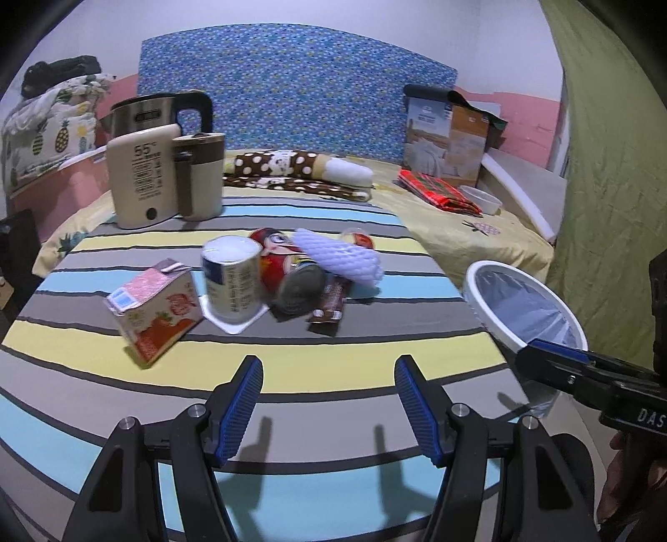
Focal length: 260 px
[INFO] pixel (149, 143) depth: 25.9 cm
[INFO] distance camera to pixel (410, 146): 128.9 cm
[INFO] distance between pixel (256, 171) and pixel (324, 97): 83.0 cm
